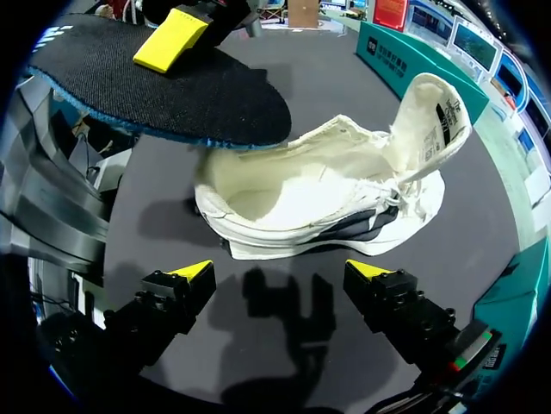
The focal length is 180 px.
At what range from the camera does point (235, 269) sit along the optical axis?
0.620 ft

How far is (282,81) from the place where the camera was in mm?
351

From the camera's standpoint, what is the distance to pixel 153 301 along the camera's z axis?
2.13 inches

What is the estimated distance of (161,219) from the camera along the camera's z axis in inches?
8.64

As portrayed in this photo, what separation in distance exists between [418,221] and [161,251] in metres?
0.31

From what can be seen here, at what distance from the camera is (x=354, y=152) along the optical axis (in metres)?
0.15

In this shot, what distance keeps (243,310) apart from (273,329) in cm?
3.8

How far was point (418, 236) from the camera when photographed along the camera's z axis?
0.619 ft

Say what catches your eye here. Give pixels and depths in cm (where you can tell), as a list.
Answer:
- insole (156,78): 5.6 cm
- shoe (344,198)

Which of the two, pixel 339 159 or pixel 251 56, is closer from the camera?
pixel 339 159

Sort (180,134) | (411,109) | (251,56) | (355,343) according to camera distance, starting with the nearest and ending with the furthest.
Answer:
1. (180,134)
2. (411,109)
3. (355,343)
4. (251,56)

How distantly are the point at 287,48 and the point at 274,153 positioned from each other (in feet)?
1.86

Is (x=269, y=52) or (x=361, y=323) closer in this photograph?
(x=361, y=323)

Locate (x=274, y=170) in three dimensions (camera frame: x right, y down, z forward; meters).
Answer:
(-0.005, -0.026, 0.167)

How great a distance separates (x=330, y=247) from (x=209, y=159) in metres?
0.15

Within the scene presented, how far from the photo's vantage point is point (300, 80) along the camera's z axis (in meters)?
0.35

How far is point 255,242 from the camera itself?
0.13m

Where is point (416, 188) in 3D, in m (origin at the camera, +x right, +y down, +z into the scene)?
(0.117, -0.008, 0.124)
